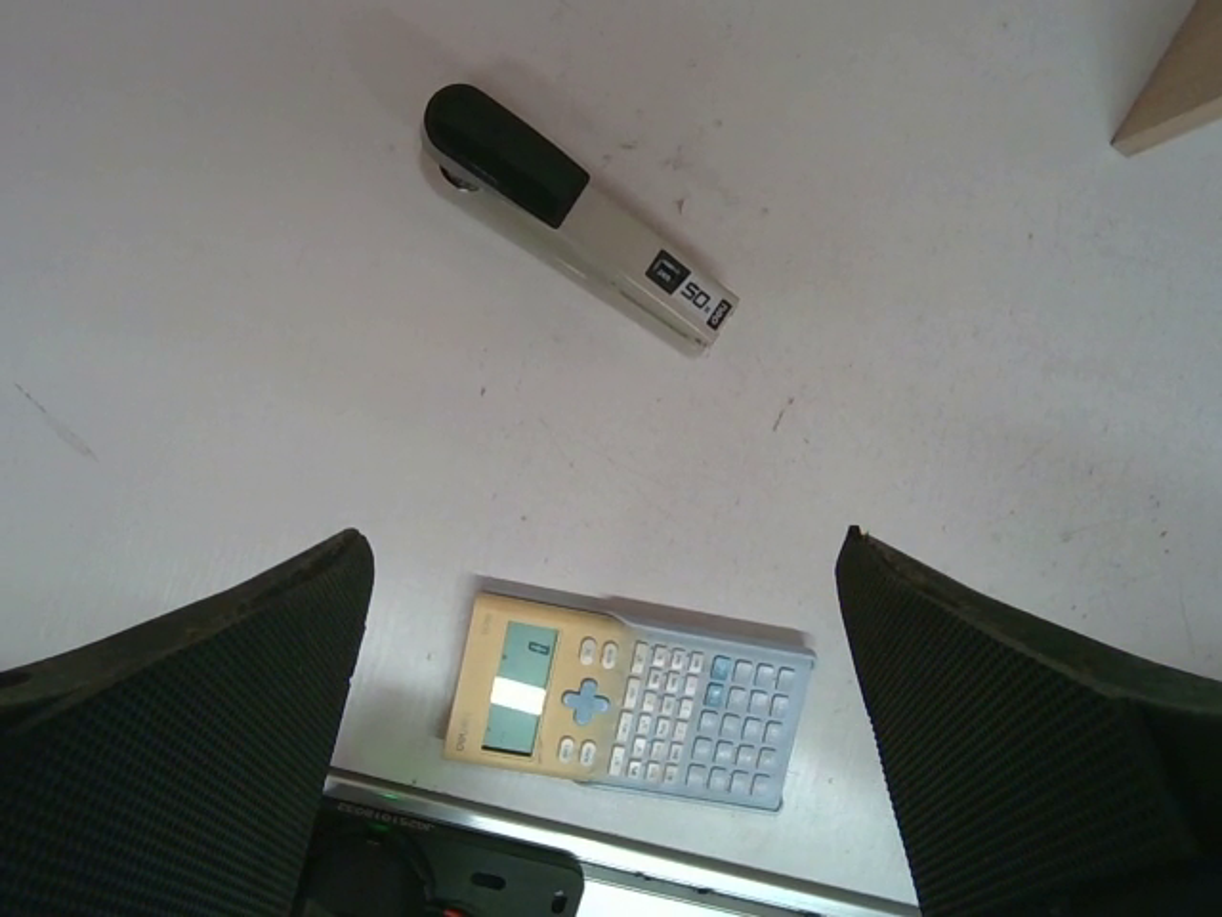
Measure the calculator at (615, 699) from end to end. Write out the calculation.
True size ≈ 15.8 cm
Opposite edges: (461, 671), (796, 732)
Size in pixels = √((796 − 461)² + (732 − 671)²) = 341 px
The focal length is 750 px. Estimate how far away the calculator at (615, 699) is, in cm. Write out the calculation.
Distance from the camera = focal length × true size ÷ size in pixels = 750 × 15.8 ÷ 341 = 34.8 cm
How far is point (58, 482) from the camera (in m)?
0.320
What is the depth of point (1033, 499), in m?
0.375
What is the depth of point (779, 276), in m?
0.353
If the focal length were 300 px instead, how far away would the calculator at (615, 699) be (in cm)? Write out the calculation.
Distance from the camera = focal length × true size ÷ size in pixels = 300 × 15.8 ÷ 341 = 13.9 cm
